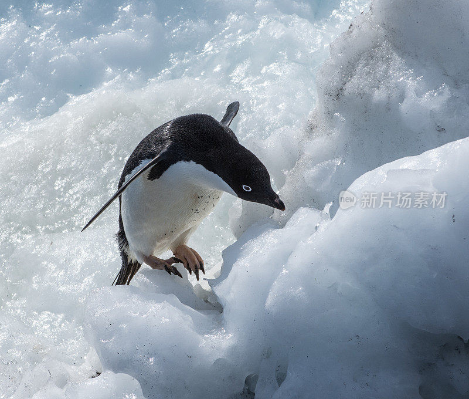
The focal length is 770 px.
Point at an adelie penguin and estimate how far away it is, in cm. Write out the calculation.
Location: (182, 189)
Edges: (113, 283), (238, 103)
Apparent size = √((238 - 113)² + (283 - 103)²) = 219 px
True size ≈ 53.0 cm
Depth = focal length · true size / apparent size = 770 · 53.0 / 219 = 186.3 cm
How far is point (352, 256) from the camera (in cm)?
148.8
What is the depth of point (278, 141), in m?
1.945
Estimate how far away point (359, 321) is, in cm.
147.7
